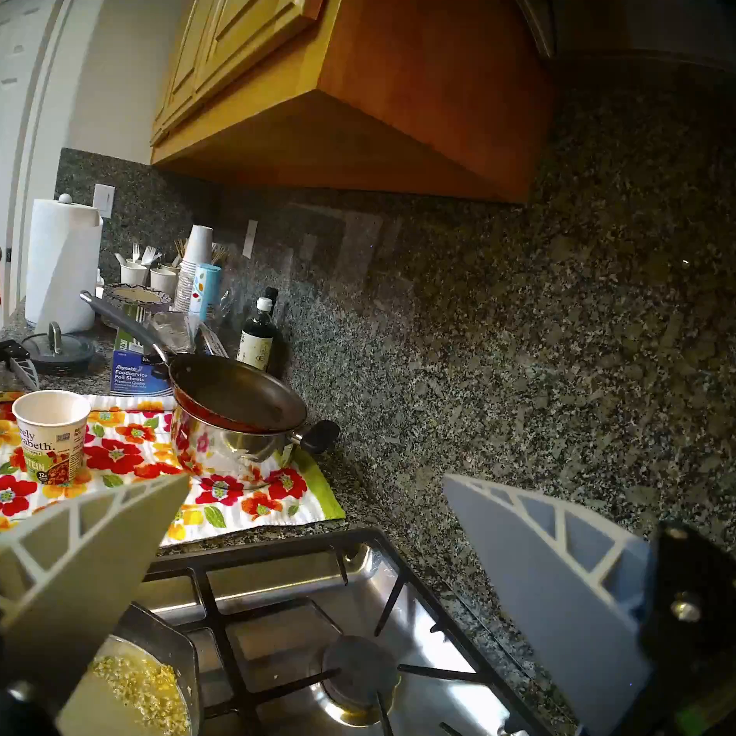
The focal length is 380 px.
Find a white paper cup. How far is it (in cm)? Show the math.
Pixel: (56, 439)
Edge pixels: (20, 436), (83, 436)
Span in pixels = 83 - 20 = 63 px
Actual span: about 7.3 cm
Distance from the camera = focal length * actual span / span in pixels = 380 * 7.3 / 63 = 44.0 cm
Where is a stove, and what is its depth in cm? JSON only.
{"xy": [335, 663], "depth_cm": 31.0}
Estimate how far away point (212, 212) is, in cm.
143.9
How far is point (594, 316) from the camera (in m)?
0.333
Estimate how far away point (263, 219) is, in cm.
106.0
